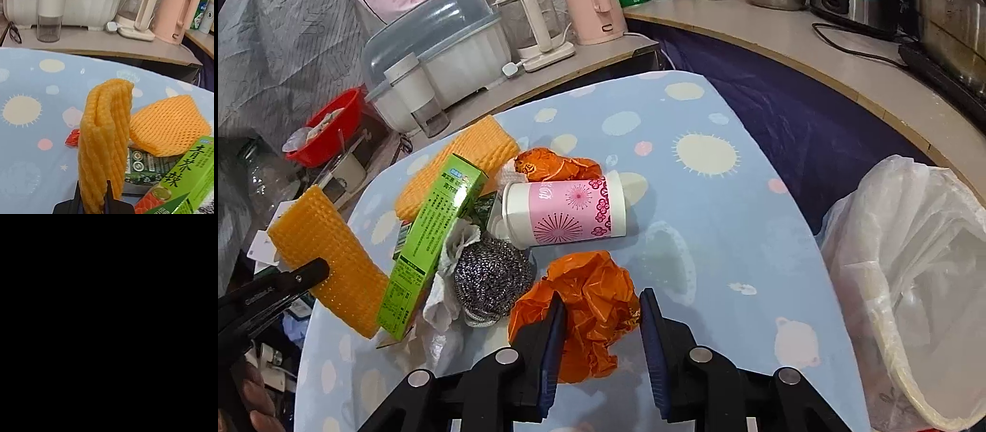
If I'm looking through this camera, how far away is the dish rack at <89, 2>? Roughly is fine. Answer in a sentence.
The dish rack at <89, 2> sits 0.58 meters from the camera.

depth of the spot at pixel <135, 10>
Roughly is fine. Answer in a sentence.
The spot at pixel <135, 10> is at a depth of 0.71 meters.

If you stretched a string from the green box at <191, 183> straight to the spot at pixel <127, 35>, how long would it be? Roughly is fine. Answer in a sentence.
distance from the green box at <191, 183> to the spot at pixel <127, 35> is roughly 0.61 meters

